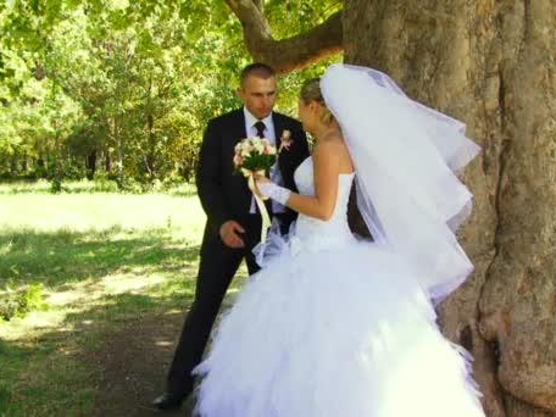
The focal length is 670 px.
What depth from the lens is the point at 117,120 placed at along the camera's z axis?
3225 cm

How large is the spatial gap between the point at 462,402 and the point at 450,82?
1.86 meters

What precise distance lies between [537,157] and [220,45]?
22.9m

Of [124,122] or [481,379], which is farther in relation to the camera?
[124,122]

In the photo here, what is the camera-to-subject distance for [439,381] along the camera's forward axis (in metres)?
3.53

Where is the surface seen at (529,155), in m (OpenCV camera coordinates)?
(1.47, -0.31, 3.95)

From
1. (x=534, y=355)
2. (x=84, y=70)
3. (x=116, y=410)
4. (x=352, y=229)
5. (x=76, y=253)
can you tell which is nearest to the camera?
(x=534, y=355)

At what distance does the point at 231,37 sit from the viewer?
11374 millimetres

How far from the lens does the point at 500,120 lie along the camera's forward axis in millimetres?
4059

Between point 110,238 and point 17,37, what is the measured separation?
7.06 metres

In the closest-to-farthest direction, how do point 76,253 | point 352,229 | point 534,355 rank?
point 534,355 < point 352,229 < point 76,253

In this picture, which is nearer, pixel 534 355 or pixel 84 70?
pixel 534 355

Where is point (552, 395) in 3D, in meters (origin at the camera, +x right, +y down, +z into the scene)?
(1.50, 1.03, 3.71)

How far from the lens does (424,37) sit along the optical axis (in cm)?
416

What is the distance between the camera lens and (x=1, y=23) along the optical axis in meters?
10.4

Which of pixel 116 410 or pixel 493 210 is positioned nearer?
pixel 493 210

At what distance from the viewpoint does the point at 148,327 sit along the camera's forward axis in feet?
26.5

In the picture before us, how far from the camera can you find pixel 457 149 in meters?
3.90

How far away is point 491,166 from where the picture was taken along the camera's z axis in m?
4.07

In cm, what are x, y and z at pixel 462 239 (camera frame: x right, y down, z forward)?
(112, 19, 408)

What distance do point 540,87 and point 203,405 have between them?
8.89ft

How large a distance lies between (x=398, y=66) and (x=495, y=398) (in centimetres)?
210

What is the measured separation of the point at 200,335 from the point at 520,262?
2473 millimetres
